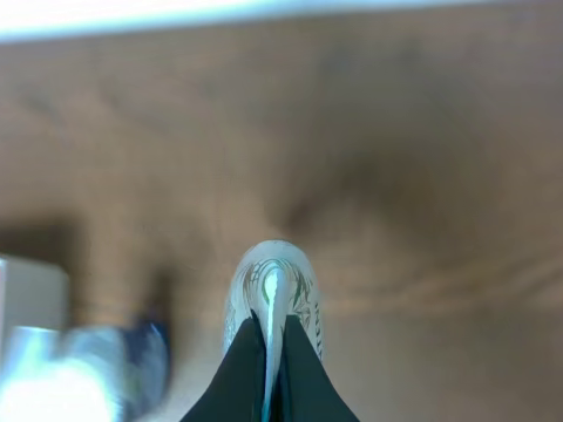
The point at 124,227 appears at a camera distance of 379 millimeters.
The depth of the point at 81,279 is 367 millimeters.
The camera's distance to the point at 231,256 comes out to 366 millimeters.
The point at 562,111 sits 392 millimeters from the camera.
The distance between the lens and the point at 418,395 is 326 millimeters.
